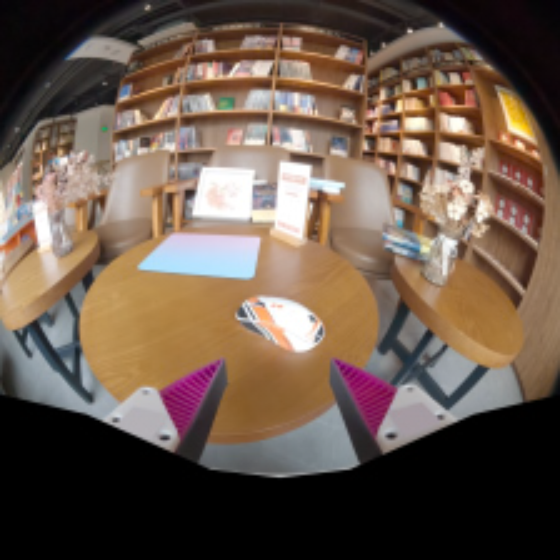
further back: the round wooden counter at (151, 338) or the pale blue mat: The pale blue mat.
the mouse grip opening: 6.6 cm.
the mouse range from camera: 28.0 cm.
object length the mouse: 12.0 cm.
